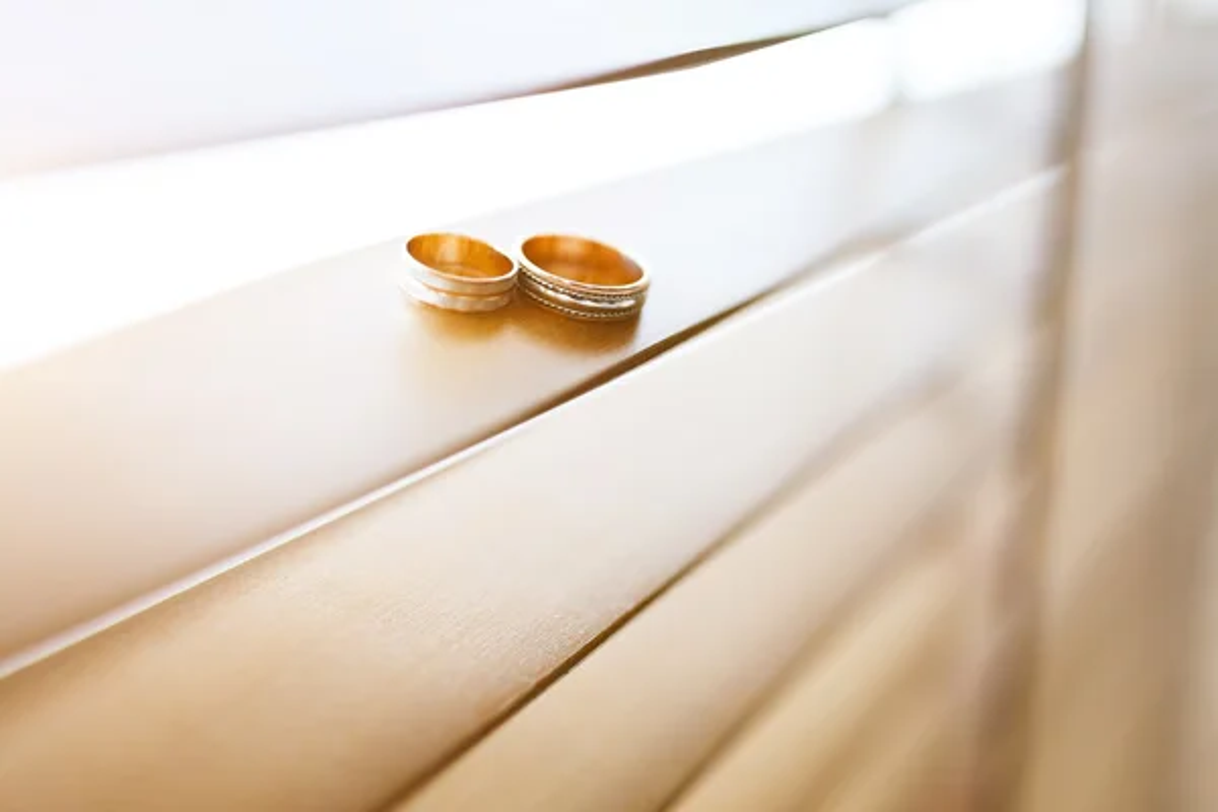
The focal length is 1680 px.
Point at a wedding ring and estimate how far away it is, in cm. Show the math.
Position in the image: (581, 277)
Edges: (520, 258), (646, 297)
Apparent span = √((646 - 520)² + (297 - 258)²) = 132 px
True span ≈ 2.2 cm
Depth = focal length × true span / apparent span = 1680 × 2.2 / 132 = 28.0 cm
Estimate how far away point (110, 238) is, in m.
0.234
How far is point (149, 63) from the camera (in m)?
0.221
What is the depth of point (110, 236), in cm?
23.4
